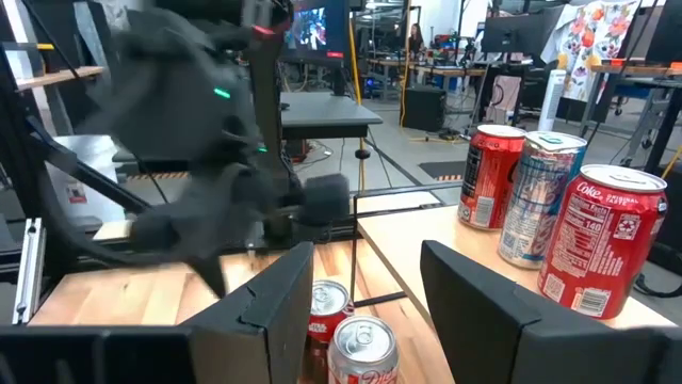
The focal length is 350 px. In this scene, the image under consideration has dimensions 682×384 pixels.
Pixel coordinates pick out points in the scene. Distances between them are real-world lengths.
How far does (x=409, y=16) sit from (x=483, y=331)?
5585 mm

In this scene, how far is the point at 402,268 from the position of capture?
0.363m

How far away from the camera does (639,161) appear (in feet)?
10.498

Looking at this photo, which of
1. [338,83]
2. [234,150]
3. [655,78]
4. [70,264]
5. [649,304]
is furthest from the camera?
[655,78]

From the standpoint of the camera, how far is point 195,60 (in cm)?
18.8

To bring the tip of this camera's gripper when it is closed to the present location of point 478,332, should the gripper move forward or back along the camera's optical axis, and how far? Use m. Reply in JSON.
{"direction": "back", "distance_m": 0.038}

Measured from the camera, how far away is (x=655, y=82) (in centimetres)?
233.5

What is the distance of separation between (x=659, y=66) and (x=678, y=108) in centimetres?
30.2

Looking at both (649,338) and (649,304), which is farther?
(649,304)

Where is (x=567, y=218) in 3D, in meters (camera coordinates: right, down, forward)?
(0.189, 0.020, 0.283)

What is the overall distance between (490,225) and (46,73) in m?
3.035

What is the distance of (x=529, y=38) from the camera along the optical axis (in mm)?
3515

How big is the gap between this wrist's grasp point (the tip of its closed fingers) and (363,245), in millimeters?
560

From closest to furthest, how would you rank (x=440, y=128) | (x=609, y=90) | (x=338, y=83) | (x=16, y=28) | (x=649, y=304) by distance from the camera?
(x=338, y=83) < (x=649, y=304) < (x=16, y=28) < (x=609, y=90) < (x=440, y=128)

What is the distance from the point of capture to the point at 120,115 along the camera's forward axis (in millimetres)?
186

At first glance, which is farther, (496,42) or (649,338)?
(496,42)

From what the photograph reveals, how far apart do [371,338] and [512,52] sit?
4.057 m

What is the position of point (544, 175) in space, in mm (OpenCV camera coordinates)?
(195, -17, 326)

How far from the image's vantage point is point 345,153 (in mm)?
3506

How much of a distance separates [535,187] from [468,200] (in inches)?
4.01

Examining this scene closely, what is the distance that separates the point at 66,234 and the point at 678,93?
3.199 m

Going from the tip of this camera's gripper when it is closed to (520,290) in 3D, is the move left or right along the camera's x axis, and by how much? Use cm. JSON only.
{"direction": "right", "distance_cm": 2.7}

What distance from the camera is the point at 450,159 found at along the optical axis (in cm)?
361.1

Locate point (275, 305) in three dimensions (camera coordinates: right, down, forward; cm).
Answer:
(-1.2, 2.1, 6.5)

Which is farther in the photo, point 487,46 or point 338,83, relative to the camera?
point 487,46

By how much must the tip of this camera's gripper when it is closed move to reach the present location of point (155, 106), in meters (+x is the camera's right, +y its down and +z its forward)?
(-0.111, -0.067, 0.080)

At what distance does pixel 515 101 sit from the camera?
3.666 meters
